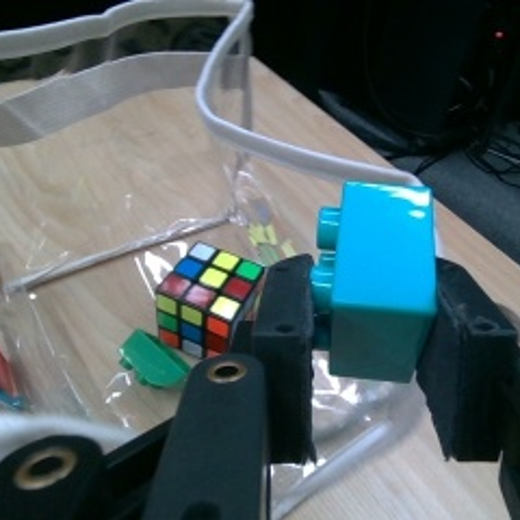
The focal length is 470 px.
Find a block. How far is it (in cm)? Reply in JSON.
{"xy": [371, 276], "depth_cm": 9.3}
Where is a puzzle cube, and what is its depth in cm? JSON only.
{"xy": [206, 291], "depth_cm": 31.0}
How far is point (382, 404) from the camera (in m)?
0.34
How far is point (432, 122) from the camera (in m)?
1.73
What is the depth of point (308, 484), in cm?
28.7
